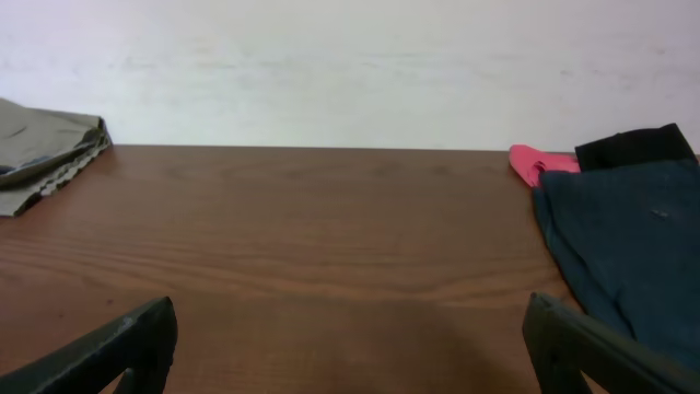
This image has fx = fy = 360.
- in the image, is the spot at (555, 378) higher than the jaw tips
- No
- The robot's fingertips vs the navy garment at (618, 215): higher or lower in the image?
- Lower
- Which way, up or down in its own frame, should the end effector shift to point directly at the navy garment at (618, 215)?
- Down
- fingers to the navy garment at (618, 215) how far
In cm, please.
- Approximately 39.5 cm
